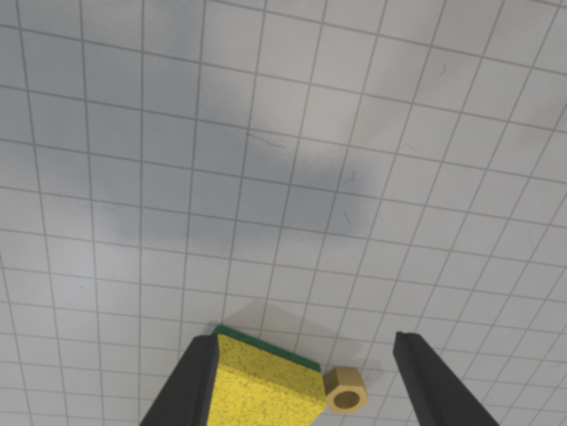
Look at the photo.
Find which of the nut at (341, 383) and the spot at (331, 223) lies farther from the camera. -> Seen from the camera, of the nut at (341, 383) and the spot at (331, 223) the further one is the nut at (341, 383).
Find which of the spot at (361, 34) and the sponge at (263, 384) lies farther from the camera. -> Seen from the camera, of the spot at (361, 34) and the sponge at (263, 384) the further one is the sponge at (263, 384).
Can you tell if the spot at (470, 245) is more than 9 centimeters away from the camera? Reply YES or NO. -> YES
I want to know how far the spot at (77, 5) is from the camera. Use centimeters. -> Looking through the camera, the spot at (77, 5) is about 13.6 centimeters away.
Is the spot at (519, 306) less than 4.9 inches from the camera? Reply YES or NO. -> NO
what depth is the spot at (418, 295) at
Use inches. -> From the viewpoint of this photo, the spot at (418, 295) is 8.1 inches away.
